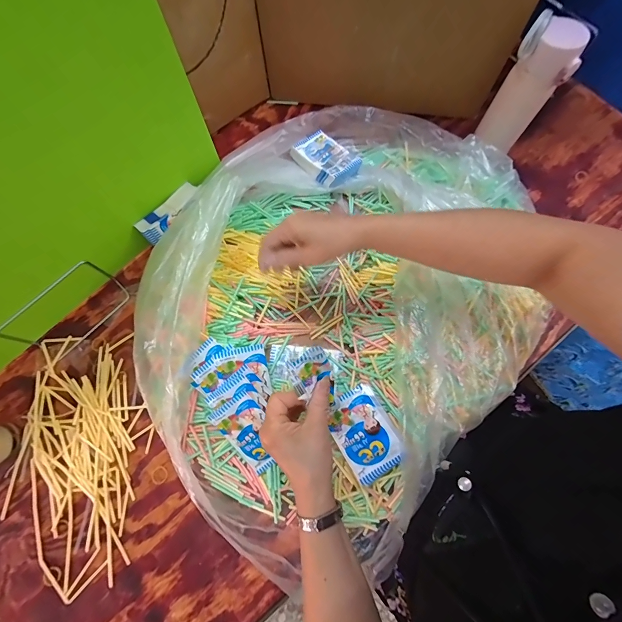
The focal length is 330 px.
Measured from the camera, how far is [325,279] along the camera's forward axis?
20.74 inches

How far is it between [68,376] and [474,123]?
82.5cm

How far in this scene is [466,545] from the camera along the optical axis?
0.806ft

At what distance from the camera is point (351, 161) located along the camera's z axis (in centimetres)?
55.6

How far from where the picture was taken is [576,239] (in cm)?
30.6

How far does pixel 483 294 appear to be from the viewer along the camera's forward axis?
0.456 m

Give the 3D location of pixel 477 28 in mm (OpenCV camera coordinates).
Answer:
(232, -394, 466)

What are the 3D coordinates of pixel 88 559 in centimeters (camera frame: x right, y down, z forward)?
(-29.5, 33.1, 44.4)

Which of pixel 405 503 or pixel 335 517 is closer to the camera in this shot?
pixel 335 517

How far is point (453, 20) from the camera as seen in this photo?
18.57 inches

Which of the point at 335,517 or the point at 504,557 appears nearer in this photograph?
the point at 504,557

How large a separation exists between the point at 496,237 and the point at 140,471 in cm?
53.7

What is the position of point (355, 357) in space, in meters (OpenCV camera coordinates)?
(0.063, 0.066, 0.469)

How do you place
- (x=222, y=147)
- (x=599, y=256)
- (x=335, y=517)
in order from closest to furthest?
(x=599, y=256) < (x=335, y=517) < (x=222, y=147)

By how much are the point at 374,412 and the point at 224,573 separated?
29.0 cm

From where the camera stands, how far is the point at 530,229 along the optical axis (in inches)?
12.72

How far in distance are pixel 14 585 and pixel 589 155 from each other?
109.6 cm

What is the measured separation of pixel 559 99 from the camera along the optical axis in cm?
64.2

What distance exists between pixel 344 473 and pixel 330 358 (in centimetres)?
15.3

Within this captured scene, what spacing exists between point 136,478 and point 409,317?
432 millimetres

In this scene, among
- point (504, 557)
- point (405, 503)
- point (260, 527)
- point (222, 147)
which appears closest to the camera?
point (504, 557)

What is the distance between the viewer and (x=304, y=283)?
0.528 m

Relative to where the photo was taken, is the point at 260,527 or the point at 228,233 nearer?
the point at 260,527
